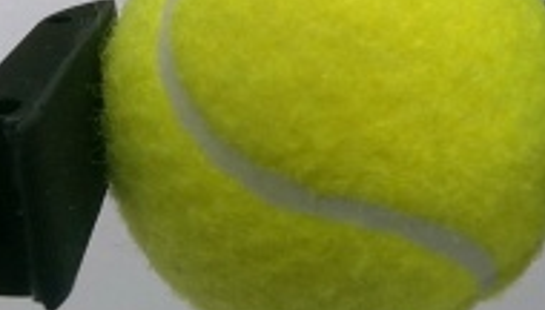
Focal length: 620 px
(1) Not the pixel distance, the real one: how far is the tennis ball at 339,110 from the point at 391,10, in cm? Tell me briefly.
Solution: Straight line: 1.5 cm.
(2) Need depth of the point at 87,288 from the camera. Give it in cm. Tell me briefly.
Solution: 27.8 cm, roughly.
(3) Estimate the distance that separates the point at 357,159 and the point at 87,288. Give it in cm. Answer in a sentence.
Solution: I'd say 22.7 cm.
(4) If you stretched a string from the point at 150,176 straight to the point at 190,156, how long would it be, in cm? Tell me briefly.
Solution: Looks like 0.8 cm.
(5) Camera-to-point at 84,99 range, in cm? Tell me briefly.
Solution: Roughly 9.4 cm.
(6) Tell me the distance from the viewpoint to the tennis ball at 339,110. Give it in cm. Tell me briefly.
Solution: Somewhere near 7.7 cm.
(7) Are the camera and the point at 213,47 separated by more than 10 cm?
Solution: no
